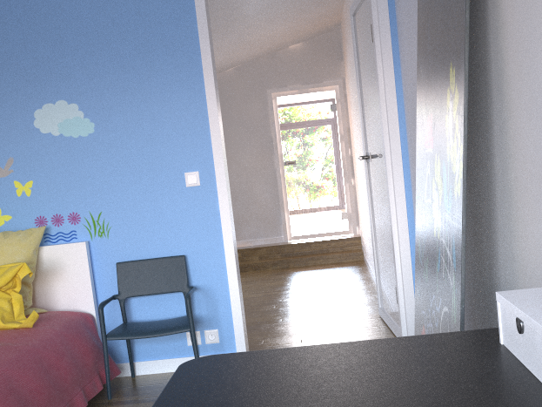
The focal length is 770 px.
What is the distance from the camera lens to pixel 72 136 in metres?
4.36

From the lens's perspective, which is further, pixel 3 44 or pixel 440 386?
pixel 3 44

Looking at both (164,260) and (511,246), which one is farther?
(164,260)

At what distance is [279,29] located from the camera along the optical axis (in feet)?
29.9

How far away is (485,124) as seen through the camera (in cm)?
230

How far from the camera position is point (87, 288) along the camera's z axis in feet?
14.2

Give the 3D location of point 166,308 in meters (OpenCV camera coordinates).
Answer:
(-0.60, 0.60, 4.38)

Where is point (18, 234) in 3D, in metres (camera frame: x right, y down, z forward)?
(-1.38, 0.17, 4.19)

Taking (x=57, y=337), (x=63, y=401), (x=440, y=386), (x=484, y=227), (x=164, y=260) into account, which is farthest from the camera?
(x=164, y=260)

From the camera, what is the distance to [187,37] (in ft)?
14.1

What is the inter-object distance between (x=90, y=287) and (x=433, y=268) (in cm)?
239

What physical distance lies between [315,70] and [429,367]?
31.7 feet

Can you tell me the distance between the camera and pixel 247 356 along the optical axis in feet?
4.99

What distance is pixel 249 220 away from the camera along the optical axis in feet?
35.7

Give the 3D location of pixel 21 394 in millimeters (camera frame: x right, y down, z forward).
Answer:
(-1017, 775, 3090)

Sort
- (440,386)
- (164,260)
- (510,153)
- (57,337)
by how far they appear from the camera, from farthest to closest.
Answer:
1. (164,260)
2. (57,337)
3. (510,153)
4. (440,386)

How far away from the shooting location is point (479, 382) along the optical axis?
119cm

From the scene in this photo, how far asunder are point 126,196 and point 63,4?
1.10 meters

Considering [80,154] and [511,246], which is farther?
[80,154]

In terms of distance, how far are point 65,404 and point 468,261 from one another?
1.91m

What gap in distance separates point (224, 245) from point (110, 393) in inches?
40.1

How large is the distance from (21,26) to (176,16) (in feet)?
2.85

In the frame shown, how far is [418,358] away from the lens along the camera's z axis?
136 centimetres
